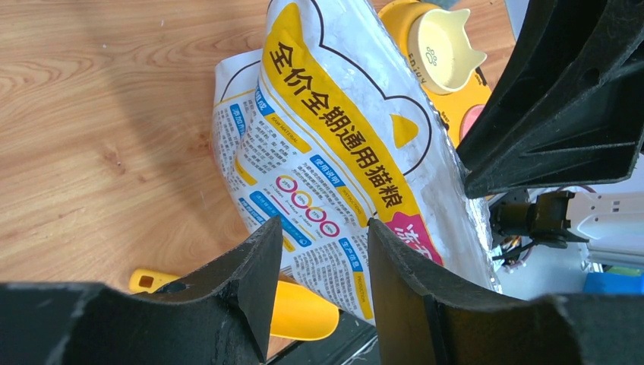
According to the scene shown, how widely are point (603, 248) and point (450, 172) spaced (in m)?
0.844

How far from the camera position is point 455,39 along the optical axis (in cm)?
53.6

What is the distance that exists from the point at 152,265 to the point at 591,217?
1.934ft

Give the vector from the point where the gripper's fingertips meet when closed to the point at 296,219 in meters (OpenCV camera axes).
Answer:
(-0.026, 0.011, 0.135)

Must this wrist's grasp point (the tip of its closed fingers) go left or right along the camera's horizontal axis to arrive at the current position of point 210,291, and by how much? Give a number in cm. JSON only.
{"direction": "left", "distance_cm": 2.3}

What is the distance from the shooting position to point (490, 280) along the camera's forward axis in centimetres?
19.9

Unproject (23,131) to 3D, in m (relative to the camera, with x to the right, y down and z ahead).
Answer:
(-0.278, -0.050, 0.296)

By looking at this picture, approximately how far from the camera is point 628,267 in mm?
761

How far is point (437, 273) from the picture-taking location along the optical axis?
8.8 cm

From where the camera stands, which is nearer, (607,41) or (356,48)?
(607,41)

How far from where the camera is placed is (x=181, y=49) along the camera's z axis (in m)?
0.366

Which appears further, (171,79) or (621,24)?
(171,79)

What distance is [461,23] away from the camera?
1.702ft

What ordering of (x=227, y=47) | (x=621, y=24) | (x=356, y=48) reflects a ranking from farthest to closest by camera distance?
1. (x=227, y=47)
2. (x=356, y=48)
3. (x=621, y=24)

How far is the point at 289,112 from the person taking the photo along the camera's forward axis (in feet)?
0.702

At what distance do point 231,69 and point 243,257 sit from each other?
7.82 inches

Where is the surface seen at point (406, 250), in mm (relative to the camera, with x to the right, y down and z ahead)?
(26, 21, 107)

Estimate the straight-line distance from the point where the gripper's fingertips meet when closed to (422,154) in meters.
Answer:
0.089

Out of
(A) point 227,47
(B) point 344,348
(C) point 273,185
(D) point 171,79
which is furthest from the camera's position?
(B) point 344,348

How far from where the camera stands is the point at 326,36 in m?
0.178

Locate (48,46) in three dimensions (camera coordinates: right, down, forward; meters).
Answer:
(-0.264, -0.132, 0.308)

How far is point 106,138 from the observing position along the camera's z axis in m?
0.328

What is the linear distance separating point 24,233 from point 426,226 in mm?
350

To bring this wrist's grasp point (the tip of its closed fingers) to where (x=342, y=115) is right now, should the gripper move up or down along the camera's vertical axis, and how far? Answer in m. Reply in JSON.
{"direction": "up", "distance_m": 0.063}

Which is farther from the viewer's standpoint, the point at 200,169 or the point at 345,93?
the point at 200,169

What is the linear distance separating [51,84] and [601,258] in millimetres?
1087

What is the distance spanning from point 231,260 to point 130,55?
345 mm
